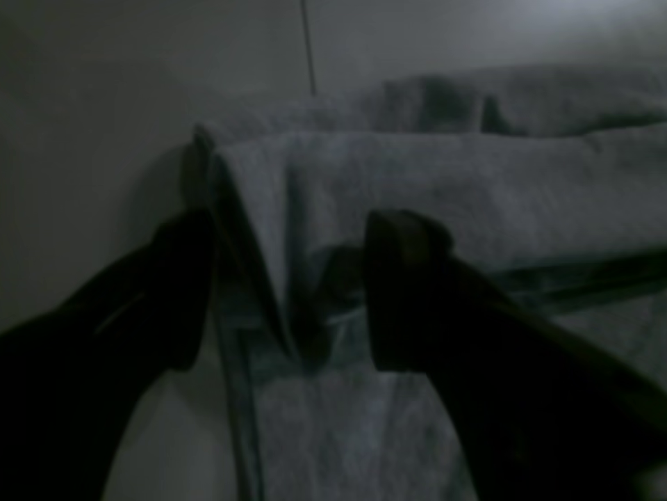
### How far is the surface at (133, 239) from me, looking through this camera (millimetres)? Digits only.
128

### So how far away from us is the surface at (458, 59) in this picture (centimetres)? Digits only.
17.3

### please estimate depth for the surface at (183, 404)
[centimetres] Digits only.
13.0

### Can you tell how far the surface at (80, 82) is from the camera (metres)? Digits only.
0.123

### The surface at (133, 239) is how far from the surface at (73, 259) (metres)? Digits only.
0.020

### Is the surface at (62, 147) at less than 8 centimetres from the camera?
no

